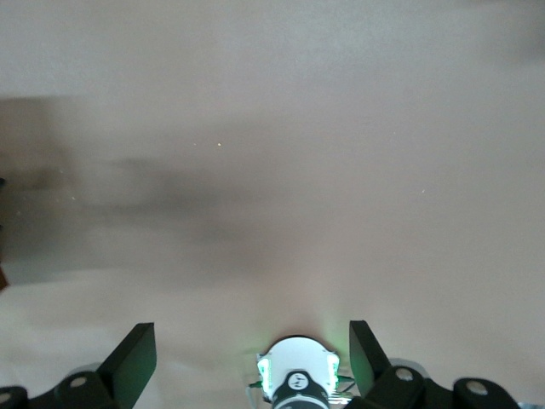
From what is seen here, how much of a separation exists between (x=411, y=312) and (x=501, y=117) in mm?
432

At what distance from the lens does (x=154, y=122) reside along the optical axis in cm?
58.6

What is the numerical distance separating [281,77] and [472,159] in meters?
0.38

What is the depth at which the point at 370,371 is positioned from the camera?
11.8cm

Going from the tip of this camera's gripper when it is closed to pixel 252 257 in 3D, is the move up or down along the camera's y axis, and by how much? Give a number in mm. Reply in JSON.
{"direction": "down", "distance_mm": 48}

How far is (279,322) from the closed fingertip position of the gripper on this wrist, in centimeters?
62.0

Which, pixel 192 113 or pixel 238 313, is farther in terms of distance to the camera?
pixel 238 313

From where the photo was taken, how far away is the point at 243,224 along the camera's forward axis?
0.66m

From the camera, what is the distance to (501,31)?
0.52 meters

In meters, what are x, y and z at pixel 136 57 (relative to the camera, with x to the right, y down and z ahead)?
(-0.230, -0.248, 0.546)

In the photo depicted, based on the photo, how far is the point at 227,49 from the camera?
0.54m

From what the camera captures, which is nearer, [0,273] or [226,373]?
[0,273]

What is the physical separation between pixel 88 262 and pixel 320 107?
1.885ft

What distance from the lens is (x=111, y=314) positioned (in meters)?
0.75

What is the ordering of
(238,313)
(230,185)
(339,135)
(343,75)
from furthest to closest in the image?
(238,313), (230,185), (339,135), (343,75)

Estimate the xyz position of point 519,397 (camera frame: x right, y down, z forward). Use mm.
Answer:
(611, 478, 816)

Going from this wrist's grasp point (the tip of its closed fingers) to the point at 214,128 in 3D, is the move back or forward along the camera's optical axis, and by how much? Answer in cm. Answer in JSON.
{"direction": "forward", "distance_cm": 42.4}

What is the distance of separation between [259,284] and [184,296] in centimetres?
17.1

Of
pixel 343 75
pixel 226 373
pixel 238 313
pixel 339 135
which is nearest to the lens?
pixel 343 75

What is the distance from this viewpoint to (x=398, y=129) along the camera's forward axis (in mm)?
580

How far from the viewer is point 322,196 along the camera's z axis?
631mm

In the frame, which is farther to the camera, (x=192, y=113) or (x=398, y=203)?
(x=398, y=203)

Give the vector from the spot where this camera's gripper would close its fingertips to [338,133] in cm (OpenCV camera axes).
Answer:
(12.4, -18.8, 42.1)

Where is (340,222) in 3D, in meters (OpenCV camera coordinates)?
(0.129, 0.033, 0.651)

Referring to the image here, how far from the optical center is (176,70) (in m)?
0.55

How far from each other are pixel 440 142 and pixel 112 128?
59.0 centimetres

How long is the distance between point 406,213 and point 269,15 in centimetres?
43.0
